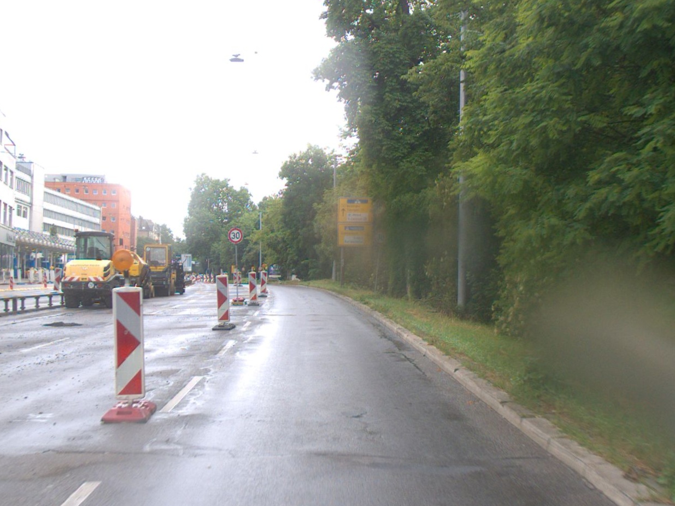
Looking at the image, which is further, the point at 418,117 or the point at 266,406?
the point at 418,117

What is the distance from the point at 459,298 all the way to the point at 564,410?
951 inches

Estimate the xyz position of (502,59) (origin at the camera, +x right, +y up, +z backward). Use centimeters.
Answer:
(227, 253, -1216)

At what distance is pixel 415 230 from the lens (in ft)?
119

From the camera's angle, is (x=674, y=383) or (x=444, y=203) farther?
(x=444, y=203)

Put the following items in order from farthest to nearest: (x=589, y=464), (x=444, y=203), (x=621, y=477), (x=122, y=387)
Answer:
(x=444, y=203), (x=122, y=387), (x=589, y=464), (x=621, y=477)

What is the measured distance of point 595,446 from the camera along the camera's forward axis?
6904 millimetres

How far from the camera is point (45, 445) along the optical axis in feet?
24.5

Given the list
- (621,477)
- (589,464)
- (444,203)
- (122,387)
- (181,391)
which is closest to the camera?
(621,477)

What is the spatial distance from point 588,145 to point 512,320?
7.65 meters

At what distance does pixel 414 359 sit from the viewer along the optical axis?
14023 mm

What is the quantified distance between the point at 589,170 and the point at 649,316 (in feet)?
7.00

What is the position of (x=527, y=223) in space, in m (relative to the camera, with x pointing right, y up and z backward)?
(2.43, 0.36, -11.33)

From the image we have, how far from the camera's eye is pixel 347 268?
212ft

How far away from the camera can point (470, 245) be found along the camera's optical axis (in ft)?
105

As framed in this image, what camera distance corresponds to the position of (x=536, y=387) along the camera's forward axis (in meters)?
9.59

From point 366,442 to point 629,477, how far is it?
2.34 meters

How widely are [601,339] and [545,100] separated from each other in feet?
29.8

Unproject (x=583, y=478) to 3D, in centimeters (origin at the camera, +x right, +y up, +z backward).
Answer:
(177, -154, -630)

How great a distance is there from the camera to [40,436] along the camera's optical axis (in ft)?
25.1

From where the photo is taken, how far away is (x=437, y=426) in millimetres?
8299

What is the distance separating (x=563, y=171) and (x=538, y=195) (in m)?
0.96
